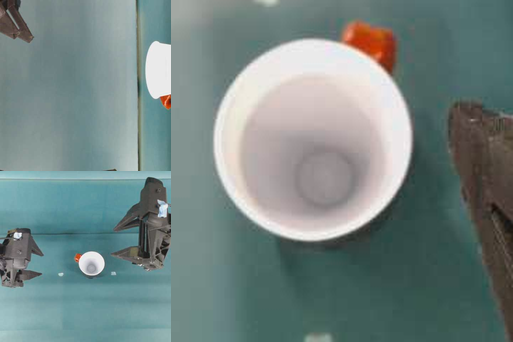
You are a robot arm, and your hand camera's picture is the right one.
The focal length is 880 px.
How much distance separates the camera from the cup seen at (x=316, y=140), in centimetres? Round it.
That's 41 centimetres.
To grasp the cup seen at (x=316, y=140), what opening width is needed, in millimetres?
The cup seen at (x=316, y=140): about 80 millimetres.
